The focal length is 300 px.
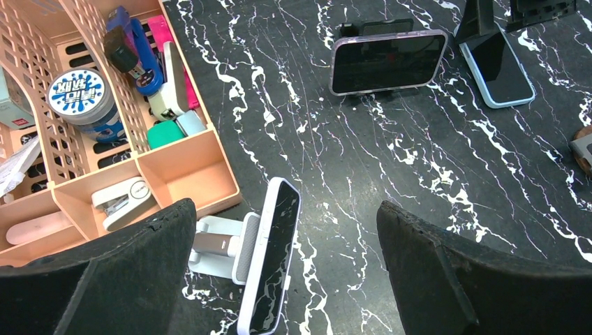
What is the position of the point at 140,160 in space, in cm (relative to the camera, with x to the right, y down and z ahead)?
(-14.9, -1.0, 29.9)

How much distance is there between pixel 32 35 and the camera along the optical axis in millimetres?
370

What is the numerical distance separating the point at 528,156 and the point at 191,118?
0.459m

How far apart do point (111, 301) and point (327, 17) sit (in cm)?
50.0

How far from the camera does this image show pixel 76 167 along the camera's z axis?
34.5 centimetres

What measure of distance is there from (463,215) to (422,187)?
6.3 cm

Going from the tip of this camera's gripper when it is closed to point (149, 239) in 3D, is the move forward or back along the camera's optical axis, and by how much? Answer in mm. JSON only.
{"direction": "back", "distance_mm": 50}

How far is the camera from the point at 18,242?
30.0 centimetres

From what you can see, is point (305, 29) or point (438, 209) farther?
point (305, 29)

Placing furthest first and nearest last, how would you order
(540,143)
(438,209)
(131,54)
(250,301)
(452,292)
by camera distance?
1. (540,143)
2. (438,209)
3. (131,54)
4. (250,301)
5. (452,292)

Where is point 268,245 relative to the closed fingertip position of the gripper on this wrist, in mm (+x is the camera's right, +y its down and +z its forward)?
(-18, 51, 129)

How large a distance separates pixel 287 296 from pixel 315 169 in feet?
0.522

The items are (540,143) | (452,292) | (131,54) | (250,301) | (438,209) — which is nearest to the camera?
(452,292)

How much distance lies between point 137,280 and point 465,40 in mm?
510

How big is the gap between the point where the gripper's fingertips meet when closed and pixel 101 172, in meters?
0.231

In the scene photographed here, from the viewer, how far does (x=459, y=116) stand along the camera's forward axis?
435 mm

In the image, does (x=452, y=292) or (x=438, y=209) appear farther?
(x=438, y=209)

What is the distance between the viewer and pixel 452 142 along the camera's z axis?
0.421 meters

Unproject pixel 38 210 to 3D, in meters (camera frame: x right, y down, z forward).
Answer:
(-0.255, 0.040, 0.301)

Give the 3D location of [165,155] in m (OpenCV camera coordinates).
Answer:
(-0.130, -0.015, 0.313)

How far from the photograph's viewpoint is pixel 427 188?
39.7 cm

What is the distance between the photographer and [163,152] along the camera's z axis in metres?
0.307

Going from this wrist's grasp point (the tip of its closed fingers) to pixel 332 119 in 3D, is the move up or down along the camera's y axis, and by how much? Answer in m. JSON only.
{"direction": "up", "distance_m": 0.089}

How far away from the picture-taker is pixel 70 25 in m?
0.414

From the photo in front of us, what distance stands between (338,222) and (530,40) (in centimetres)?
44.9

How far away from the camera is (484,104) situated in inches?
17.47

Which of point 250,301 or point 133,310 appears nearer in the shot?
point 133,310
